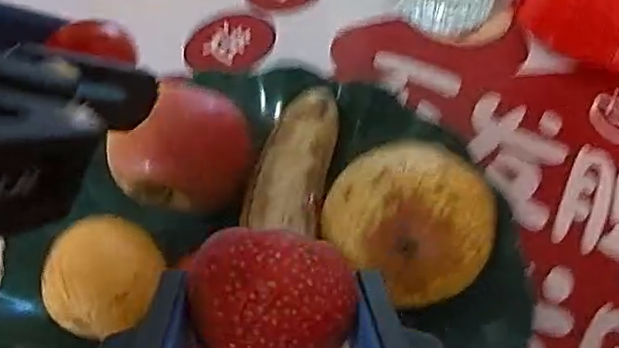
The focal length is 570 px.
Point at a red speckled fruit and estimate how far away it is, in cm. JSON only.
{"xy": [275, 301], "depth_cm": 9.9}
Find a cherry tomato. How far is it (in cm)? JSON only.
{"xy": [94, 37], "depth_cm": 16.0}
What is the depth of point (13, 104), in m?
0.086
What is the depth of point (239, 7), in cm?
37.9
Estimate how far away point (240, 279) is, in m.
0.102
